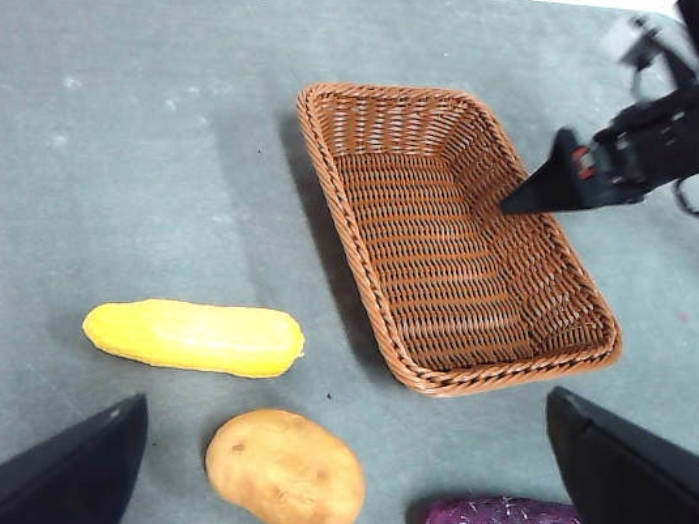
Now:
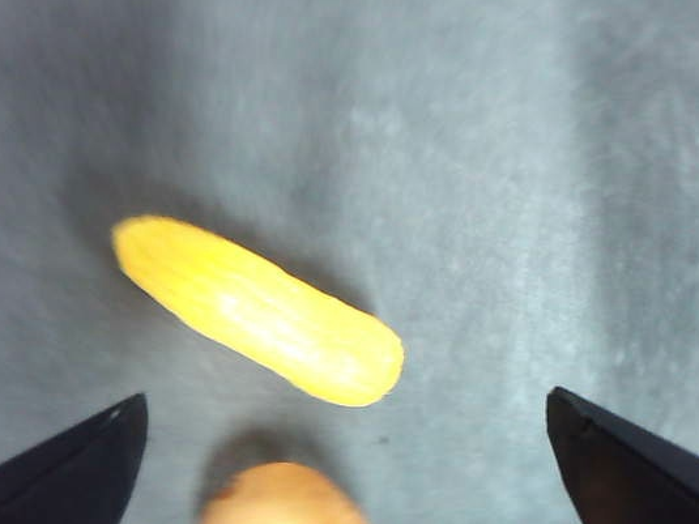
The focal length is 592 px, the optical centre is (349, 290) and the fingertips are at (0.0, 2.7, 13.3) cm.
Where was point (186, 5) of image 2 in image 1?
[85, 205]
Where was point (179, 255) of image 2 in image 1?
[123, 316]
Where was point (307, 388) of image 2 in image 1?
[247, 374]
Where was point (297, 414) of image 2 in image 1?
[254, 399]
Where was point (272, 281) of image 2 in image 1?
[188, 310]
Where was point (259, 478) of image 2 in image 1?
[228, 423]
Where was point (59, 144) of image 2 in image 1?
[37, 301]
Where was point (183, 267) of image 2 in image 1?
[127, 321]
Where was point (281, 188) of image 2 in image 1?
[183, 275]
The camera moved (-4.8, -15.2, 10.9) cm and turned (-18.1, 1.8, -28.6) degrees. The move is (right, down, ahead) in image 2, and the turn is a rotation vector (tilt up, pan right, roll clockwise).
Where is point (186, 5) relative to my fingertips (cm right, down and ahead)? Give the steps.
Same point in image 1: (85, 205)
Lens distortion: small
With the camera's turn undone = (85, 205) rotated by (18.1, -1.8, 28.6) degrees = (159, -144)
Parallax in y = -144 - 5 = -149 px
Pixels from centre = -144 - 290 = -434 px
Depth = (focal length * move down - pixels from centre * move ahead) / parallax = (592 * (-15.2) - (-434) * 10.9) / (-149) = (-8998.4 - (-4730.6)) / (-149) = -4267.8 / (-149) = 28.6 cm
Right of the camera = (x - centre x) * depth / focal length = (186 - 349) * 28.6 / 592 = -7.9 cm
Down from the camera = (y - centre y) * depth / focal length = (5 - 290) * 28.6 / 592 = -13.8 cm
Offset = (right, down, depth) - fingertips = (-7.9, -13.8, 28.6) - (0.0, 2.7, 13.3) = (-7.9, -16.5, 15.3) cm
Between the fingers? no
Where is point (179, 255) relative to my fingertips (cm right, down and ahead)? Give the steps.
Same point in image 1: (123, 316)
Lens distortion: small
With the camera's turn undone = (123, 316) rotated by (18.1, -1.8, 28.6) degrees = (151, 4)
Parallax in y = 4 - 255 = -251 px
Pixels from centre = 4 - 290 = -286 px
Depth = (focal length * move down - pixels from centre * move ahead) / parallax = (592 * (-15.2) - (-286) * 10.9) / (-251) = (-8998.4 - (-3117.4)) / (-251) = -5881 / (-251) = 23.4 cm
Right of the camera = (x - centre x) * depth / focal length = (179 - 349) * 23.4 / 592 = -6.7 cm
Down from the camera = (y - centre y) * depth / focal length = (255 - 290) * 23.4 / 592 = -1.4 cm
Offset = (right, down, depth) - fingertips = (-6.7, -1.4, 23.4) - (0.0, 2.7, 13.3) = (-6.7, -4.1, 10.1) cm
Between the fingers? no
